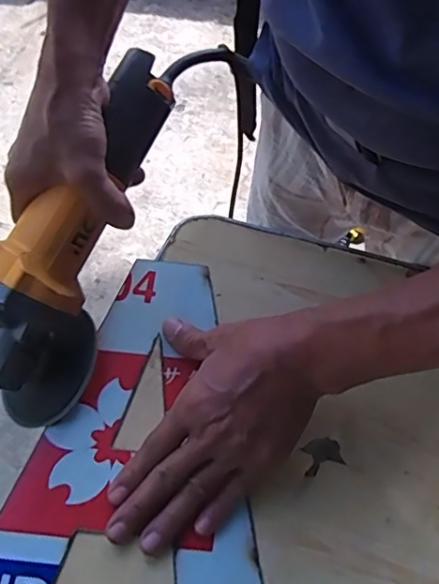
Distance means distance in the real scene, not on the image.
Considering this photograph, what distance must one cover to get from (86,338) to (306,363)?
0.575 ft

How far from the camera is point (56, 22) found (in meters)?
0.35

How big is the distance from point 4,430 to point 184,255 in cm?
88.3

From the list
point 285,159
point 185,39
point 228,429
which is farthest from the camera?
point 185,39

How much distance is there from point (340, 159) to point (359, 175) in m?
0.02

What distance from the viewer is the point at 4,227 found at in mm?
1409

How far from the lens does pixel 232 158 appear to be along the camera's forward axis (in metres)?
1.46

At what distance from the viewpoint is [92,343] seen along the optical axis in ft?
1.44

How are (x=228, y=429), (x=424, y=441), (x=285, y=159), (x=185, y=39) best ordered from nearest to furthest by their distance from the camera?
(x=228, y=429)
(x=424, y=441)
(x=285, y=159)
(x=185, y=39)

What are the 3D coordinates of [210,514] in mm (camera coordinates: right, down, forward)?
(-5, 148, 410)

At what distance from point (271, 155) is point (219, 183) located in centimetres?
88.2

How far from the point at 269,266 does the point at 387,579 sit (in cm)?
24.1

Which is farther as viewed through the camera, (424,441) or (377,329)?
(424,441)

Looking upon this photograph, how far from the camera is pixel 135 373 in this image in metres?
0.46

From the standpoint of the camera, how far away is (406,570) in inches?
15.96

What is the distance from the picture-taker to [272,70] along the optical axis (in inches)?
17.49

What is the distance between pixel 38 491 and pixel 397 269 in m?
0.33

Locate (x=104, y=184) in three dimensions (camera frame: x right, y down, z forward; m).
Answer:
(-0.081, -0.077, 0.389)

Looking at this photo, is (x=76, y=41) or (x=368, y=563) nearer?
(x=76, y=41)

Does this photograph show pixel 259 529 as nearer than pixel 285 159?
Yes

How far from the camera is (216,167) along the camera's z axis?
1.45 metres

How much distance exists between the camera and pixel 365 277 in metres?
0.49

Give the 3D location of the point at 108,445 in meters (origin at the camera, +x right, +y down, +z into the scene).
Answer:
(-0.081, 0.110, 0.437)
